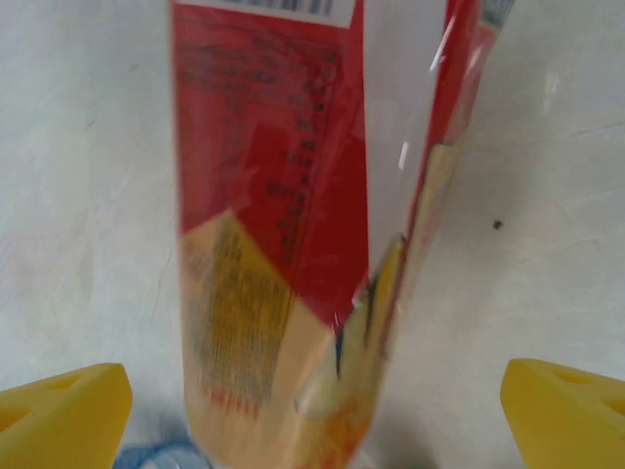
what depth is the spot at pixel [575, 252] at
Answer:
The camera is 11.3 cm from the spot at pixel [575, 252].
what depth is the red-and-yellow labelled bottle at [293, 234] at
Answer:
The camera is 7.3 cm from the red-and-yellow labelled bottle at [293, 234].
what depth is the spot at pixel [523, 244] at
Answer:
The camera is 11.8 cm from the spot at pixel [523, 244].
what depth is the spot at pixel [48, 373] at
Answer:
The camera is 27.4 cm from the spot at pixel [48, 373].
